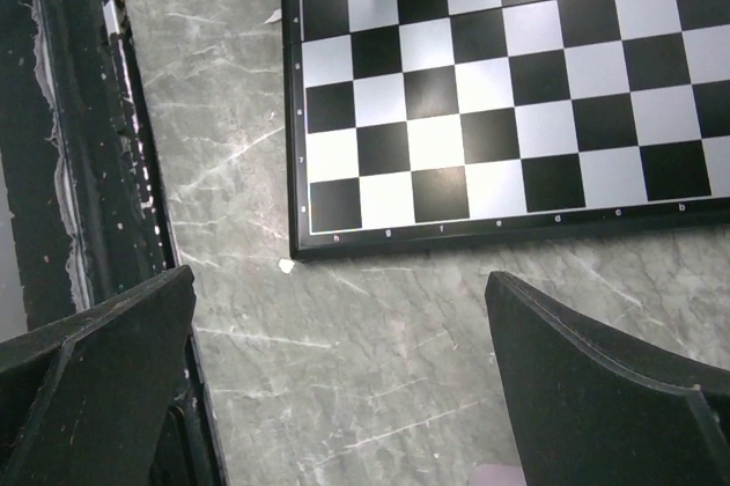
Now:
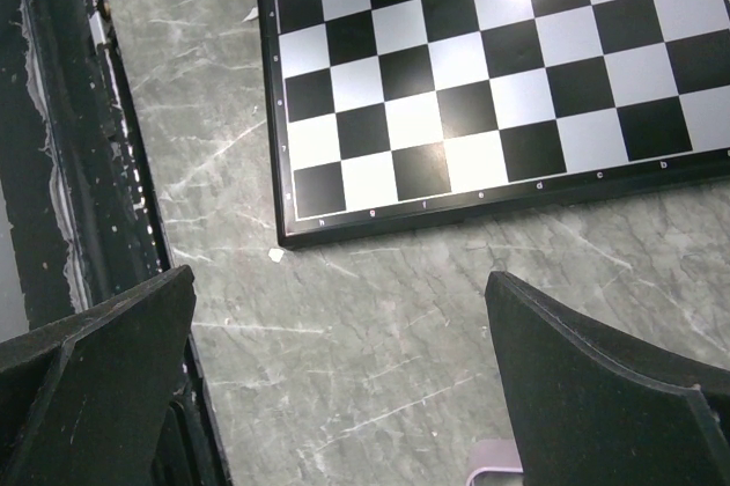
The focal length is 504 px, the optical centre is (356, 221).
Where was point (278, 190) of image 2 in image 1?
[293, 202]
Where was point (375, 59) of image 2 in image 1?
[399, 76]
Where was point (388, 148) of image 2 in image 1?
[407, 168]
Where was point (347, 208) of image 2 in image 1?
[363, 226]
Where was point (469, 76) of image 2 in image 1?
[494, 102]
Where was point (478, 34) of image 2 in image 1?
[506, 59]
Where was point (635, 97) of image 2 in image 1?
[659, 138]
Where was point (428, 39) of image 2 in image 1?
[455, 61]
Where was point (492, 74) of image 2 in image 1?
[517, 102]
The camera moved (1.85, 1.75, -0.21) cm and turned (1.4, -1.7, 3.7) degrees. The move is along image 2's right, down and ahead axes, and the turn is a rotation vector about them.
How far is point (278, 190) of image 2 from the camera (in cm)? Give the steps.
In image 1: (293, 202)
Lens distortion: small
With the camera's turn undone = (293, 202) rotated by (-1.4, 1.7, -3.7) degrees = (307, 218)
Disparity in x = 307 - 278 = 29 px
Pixels from centre = 307 - 356 = -49 px
Depth = (focal length * move right - pixels from centre * move ahead) / disparity = (504 * 1.85 - (-49) * (-0.21)) / 29 = (932.4 - 10.29) / 29 = 922.11 / 29 = 31.8 cm
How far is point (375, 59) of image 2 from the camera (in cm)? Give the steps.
In image 1: (399, 76)
Lens distortion: small
With the camera's turn undone = (399, 76) rotated by (-1.4, 1.7, -3.7) degrees = (405, 86)
Disparity in x = 405 - 375 = 30 px
Pixels from centre = 405 - 356 = 49 px
Depth = (focal length * move right - pixels from centre * move ahead) / disparity = (504 * 1.85 - 49 * (-0.21)) / 30 = (932.4 - (-10.29)) / 30 = 942.69 / 30 = 31.4 cm
